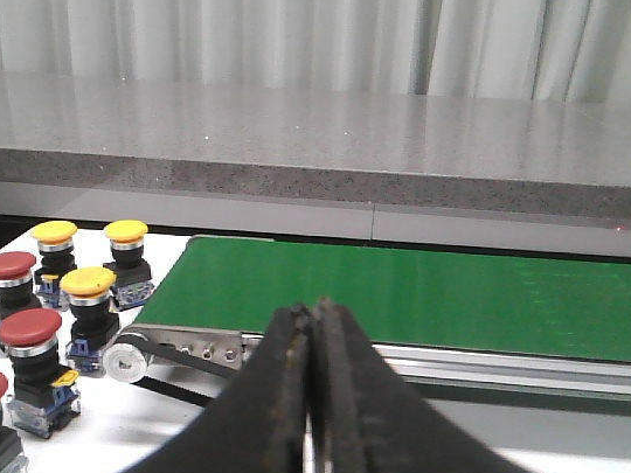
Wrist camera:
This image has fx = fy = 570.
the green belt located at (423, 297) distance from viewpoint: 43.1 centimetres
the surface at (37, 335) distance from viewpoint: 35.6 centimetres
the surface at (348, 417) distance from viewpoint: 7.6 centimetres
the white bench located at (587, 472) distance from viewpoint: 37.1 centimetres
